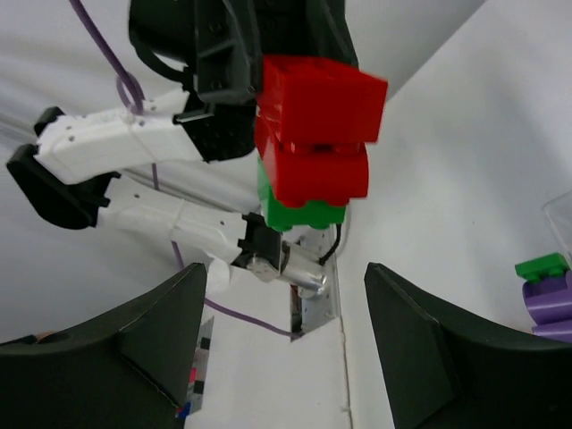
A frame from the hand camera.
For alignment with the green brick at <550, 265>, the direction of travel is right.
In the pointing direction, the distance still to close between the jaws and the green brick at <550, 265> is 0.058m.
